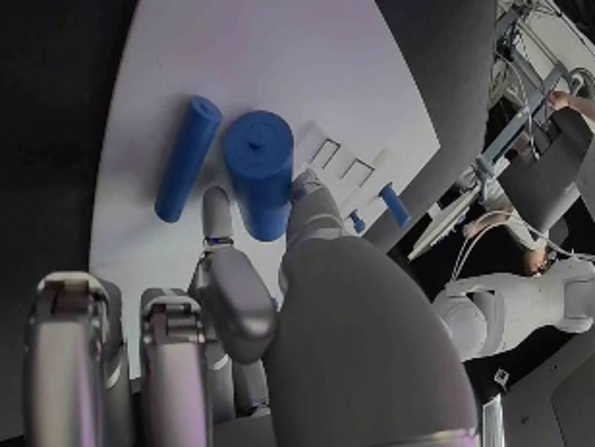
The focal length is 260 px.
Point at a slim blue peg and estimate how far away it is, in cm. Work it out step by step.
Pixel: (186, 155)
Edges: (164, 221), (209, 101)
Span in pixels = sqrt((209 - 164)**2 + (221 - 101)**2) = 128 px
True span ~ 5.1 cm
Depth = focal length * true span / span in pixels = 260 * 5.1 / 128 = 10.4 cm
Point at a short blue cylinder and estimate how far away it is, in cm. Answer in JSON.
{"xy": [263, 173], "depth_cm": 11.0}
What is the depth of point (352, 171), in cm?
18.3
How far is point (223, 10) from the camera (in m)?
0.077
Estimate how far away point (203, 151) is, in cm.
10.3
